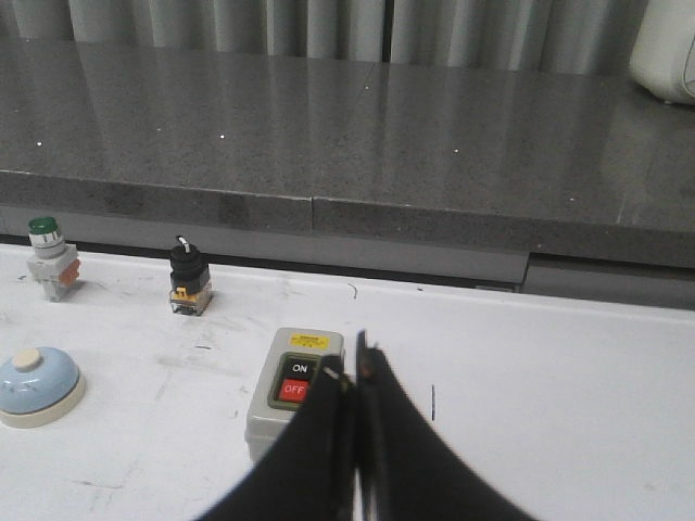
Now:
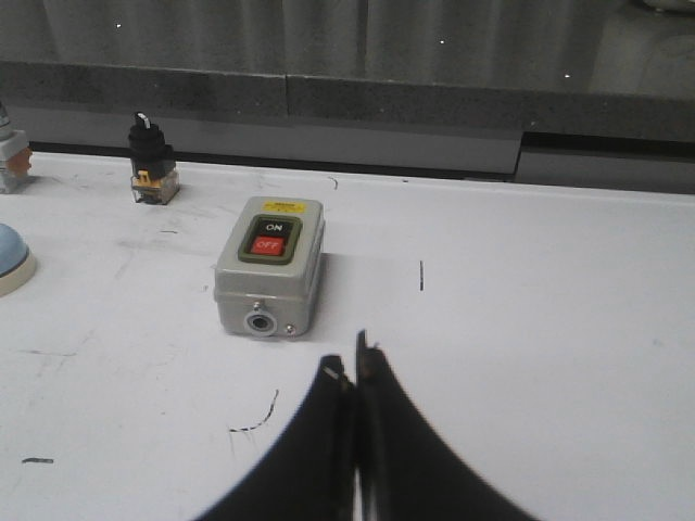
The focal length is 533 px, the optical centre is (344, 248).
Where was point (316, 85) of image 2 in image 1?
[339, 206]
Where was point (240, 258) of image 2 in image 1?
[270, 405]
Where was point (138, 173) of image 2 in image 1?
[177, 289]
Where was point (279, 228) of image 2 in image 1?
[305, 369]
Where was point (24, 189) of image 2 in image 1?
[72, 296]
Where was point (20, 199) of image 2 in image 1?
[68, 307]
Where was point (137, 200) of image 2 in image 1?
[174, 310]
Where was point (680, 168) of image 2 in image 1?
[680, 287]
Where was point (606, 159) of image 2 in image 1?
[609, 275]
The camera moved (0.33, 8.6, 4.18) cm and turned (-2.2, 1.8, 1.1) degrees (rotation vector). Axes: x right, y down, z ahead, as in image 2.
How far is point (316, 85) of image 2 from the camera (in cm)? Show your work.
Match in image 1: (339, 206)
Lens distortion: small
Corrected for the turn = (339, 206) rotated by (2.2, -1.8, -1.1) degrees = (321, 186)
Parallax in y = 186 − 85 = 101 px
Pixels from centre = 186 − 248 = -62 px
Depth = (focal length × move down − pixels from centre × move ahead) / parallax = (533 × 8.6 − (-62) × 4.18) / 101 = (4583.8 − (-259.16)) / 101 = 4842.96 / 101 = 48.0 cm
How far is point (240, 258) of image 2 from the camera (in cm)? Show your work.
Match in image 1: (270, 405)
Lens distortion: small
Corrected for the turn = (270, 405) rotated by (2.2, -1.8, -1.1) degrees = (257, 385)
Parallax in y = 385 − 258 = 127 px
Pixels from centre = 385 − 248 = 137 px
Depth = (focal length × move down − pixels from centre × move ahead) / parallax = (533 × 8.6 − 137 × 4.18) / 127 = (4583.8 − 572.66) / 127 = 4011.14 / 127 = 31.6 cm
